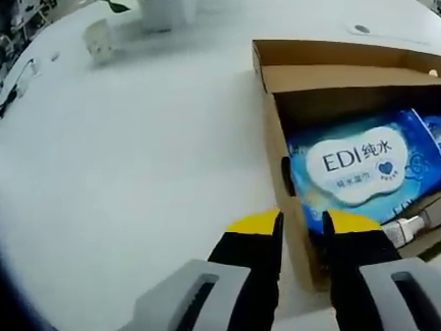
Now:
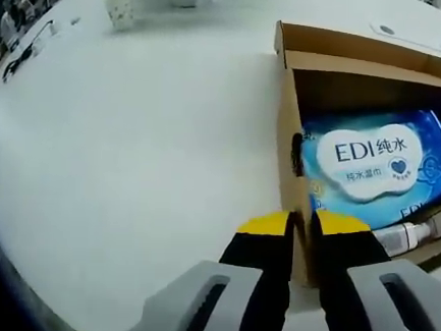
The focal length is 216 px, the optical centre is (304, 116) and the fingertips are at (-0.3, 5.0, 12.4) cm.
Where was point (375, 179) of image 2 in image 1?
[364, 183]
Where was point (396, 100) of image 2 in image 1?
[377, 104]
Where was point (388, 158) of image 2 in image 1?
[375, 161]
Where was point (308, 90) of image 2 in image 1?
[289, 106]
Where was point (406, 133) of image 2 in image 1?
[390, 135]
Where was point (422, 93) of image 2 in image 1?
[401, 93]
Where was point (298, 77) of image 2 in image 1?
[279, 98]
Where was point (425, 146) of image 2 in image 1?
[409, 144]
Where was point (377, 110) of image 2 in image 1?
[359, 116]
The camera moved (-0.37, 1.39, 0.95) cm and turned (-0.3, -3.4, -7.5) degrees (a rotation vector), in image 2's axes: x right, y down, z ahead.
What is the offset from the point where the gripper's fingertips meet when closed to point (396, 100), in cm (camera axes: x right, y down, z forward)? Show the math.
Match in image 1: (377, 104)
Lens distortion: too large to triangulate
Depth ≈ 21.4 cm
Right of the camera ≈ 9.8 cm
Down from the camera ≈ -1.7 cm
From the fingertips = (right, down, depth) − fingertips = (9.8, -1.7, 21.4) − (-0.3, 5.0, 12.4) = (10.1, -6.7, 9.0) cm
If I closed now, would that point be between the fingertips? no
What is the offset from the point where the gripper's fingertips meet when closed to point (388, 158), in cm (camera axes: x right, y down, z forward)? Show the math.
Match in image 1: (375, 161)
Lens distortion: too large to triangulate
Depth ≈ 19.1 cm
Right of the camera ≈ 7.9 cm
Down from the camera ≈ 4.0 cm
From the fingertips = (right, down, depth) − fingertips = (7.9, 4.0, 19.1) − (-0.3, 5.0, 12.4) = (8.2, -1.0, 6.7) cm
If I closed now, would that point be between the fingertips? no
